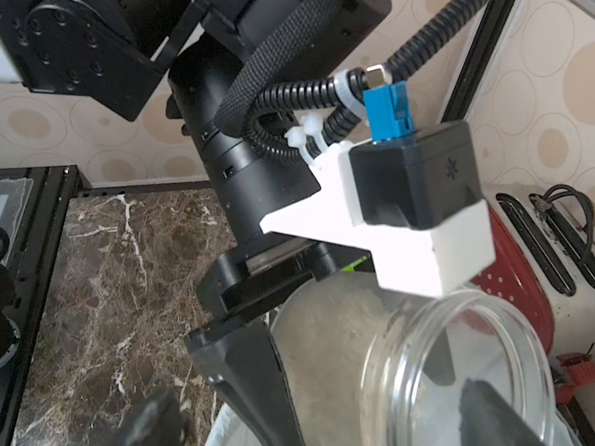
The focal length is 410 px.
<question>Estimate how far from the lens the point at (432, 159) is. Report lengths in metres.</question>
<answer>0.12 m</answer>
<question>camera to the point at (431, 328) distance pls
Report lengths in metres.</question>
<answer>0.13 m</answer>
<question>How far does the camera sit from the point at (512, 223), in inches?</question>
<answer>21 in</answer>
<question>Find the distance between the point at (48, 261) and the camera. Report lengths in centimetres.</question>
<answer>65 cm</answer>
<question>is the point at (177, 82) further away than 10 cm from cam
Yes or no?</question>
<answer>yes</answer>
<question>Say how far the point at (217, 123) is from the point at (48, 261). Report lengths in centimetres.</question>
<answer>58 cm</answer>
